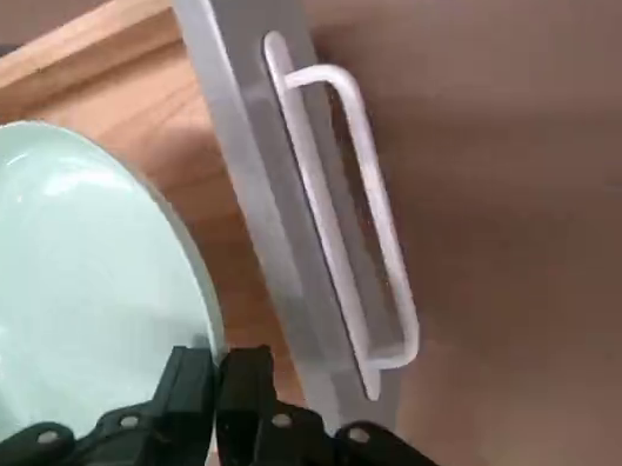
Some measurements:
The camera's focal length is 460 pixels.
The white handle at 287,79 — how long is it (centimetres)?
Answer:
It's about 16.4 cm long.
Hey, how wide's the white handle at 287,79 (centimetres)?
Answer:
Maybe 3.7 cm.
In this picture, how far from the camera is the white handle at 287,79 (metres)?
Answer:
About 0.217 m from the camera.
